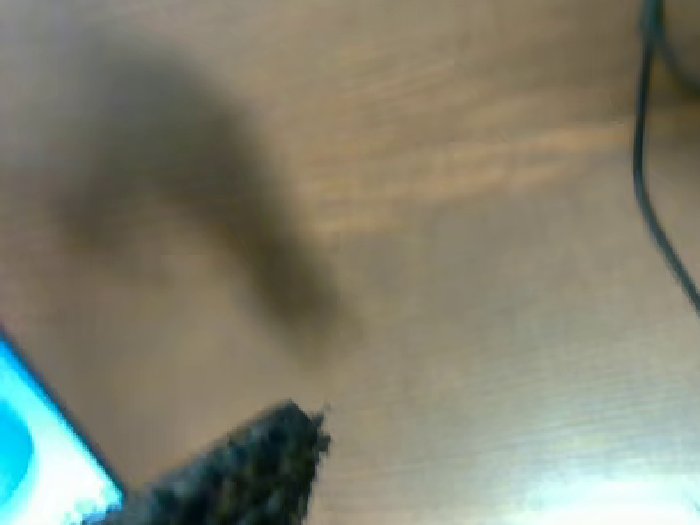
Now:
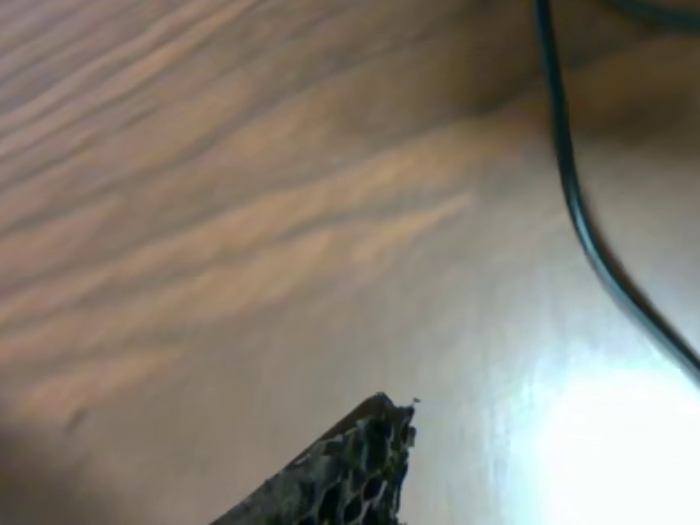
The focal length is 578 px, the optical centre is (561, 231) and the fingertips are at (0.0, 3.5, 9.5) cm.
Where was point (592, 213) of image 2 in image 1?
[646, 187]
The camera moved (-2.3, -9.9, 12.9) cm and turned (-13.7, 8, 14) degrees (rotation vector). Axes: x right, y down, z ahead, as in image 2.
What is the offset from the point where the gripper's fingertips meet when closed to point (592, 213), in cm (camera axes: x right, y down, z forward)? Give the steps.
Match in image 1: (646, 187)
Lens distortion: small
With the camera's turn undone = (646, 187) rotated by (13.7, -8, -14) degrees = (536, 34)
Shift in y = 34 - 213 = -179 px
Pixels from centre = 34 - 231 = -197 px
Depth = (focal length * move down - pixels from centre * move ahead) / shift = (578 * (-9.9) - (-197) * 12.9) / (-179) = (-5722.2 - (-2541.3)) / (-179) = -3180.9 / (-179) = 17.8 cm
Right of the camera = (x - centre x) * depth / focal length = (592 - 561) * 17.8 / 578 = 1.0 cm
Down from the camera = (y - centre y) * depth / focal length = (213 - 231) * 17.8 / 578 = -0.6 cm
Offset = (right, down, depth) - fingertips = (1.0, -0.6, 17.8) - (0.0, 3.5, 9.5) = (1.0, -4.1, 8.3) cm
Between the fingers? no
